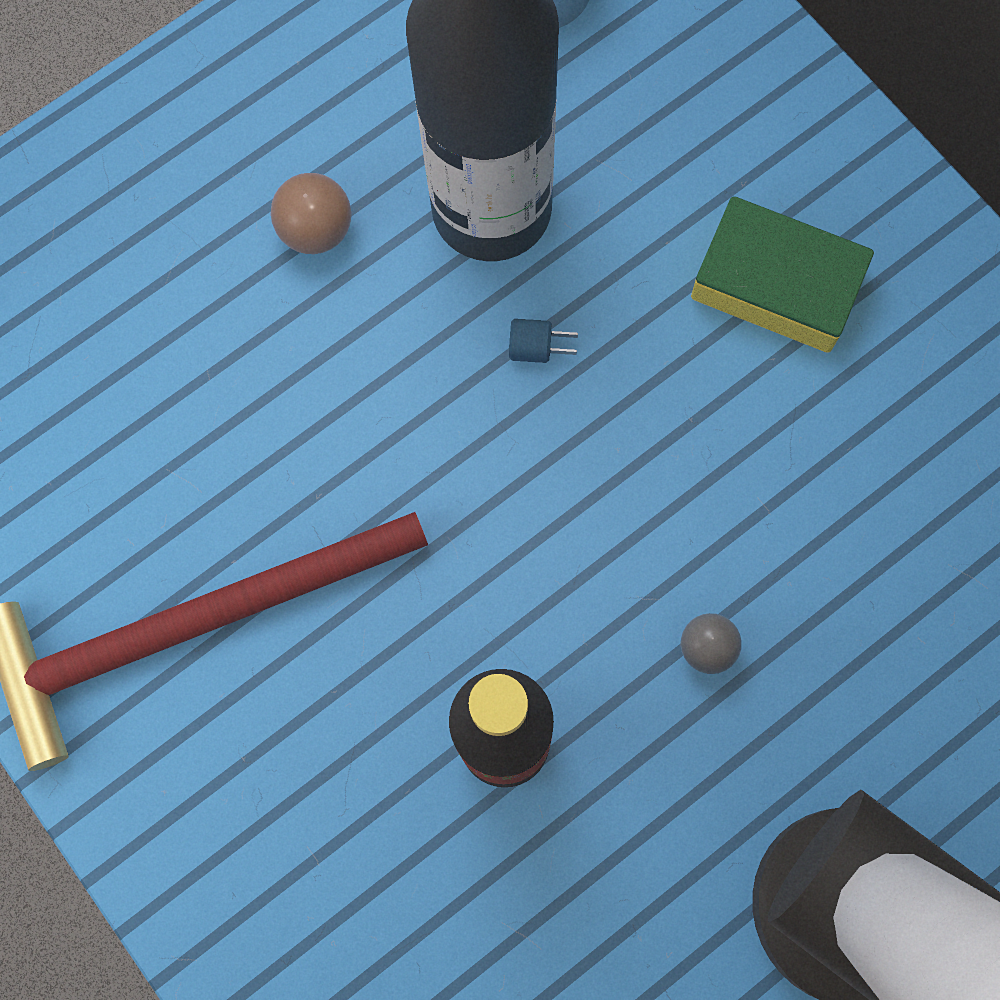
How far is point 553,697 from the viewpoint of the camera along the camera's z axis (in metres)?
0.969

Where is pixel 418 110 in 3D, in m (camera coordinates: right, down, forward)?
(-0.050, -0.241, 0.896)

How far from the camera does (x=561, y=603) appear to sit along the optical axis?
3.230 ft

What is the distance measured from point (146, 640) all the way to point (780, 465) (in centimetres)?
44.6

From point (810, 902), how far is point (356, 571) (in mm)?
367

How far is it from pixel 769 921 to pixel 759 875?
96 mm

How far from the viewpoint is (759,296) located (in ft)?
3.269

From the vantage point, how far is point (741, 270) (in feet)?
3.285

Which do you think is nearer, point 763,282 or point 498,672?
point 498,672

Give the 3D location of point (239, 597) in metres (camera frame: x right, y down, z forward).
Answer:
(-0.173, 0.065, 0.964)

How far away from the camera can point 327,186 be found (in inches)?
39.68

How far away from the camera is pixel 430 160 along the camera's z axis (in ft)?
3.082

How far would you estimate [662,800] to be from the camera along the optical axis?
3.121 feet

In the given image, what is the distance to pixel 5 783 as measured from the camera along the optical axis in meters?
1.782

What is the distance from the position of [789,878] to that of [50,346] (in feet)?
2.037

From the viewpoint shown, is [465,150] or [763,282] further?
[763,282]

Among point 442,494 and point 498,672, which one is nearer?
point 498,672
